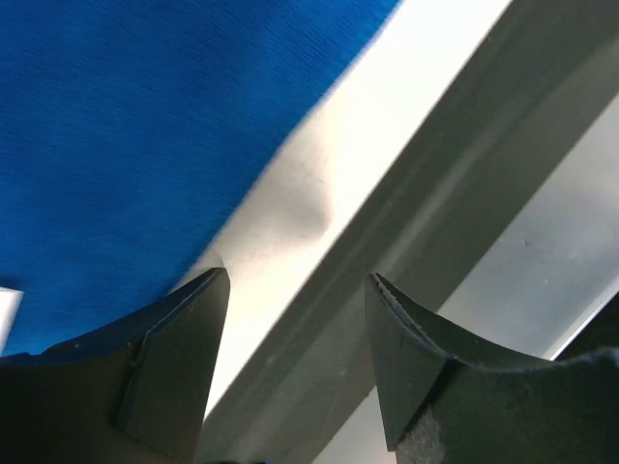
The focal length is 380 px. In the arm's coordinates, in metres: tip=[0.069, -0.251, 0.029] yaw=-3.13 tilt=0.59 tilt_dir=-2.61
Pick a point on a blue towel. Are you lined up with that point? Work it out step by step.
Blue towel: pixel (147, 111)
Going straight down, the gripper lands at: (275, 256)
Offset right in the picture ≈ -0.038 m
Offset up in the picture ≈ 0.067 m
Picture right, in the arm's axes = (cos(yaw), sin(yaw)) = (cos(-3.13), sin(-3.13)) = (-1.000, -0.012)
Picture up, in the arm's axes = (-sin(yaw), cos(yaw)) = (0.012, -1.000)
Move = offset right · picture right + offset up · picture up = -0.038 · (-1.000, -0.012) + 0.067 · (0.012, -1.000) = (0.039, -0.067) m
Target = tip + move = (0.069, -0.251) + (0.039, -0.067) = (0.108, -0.318) m
Length of the move = √(0.039² + (-0.067)²) = 0.078 m
Lined up (within 0.02 m)? 0.078 ≥ 0.02, so no
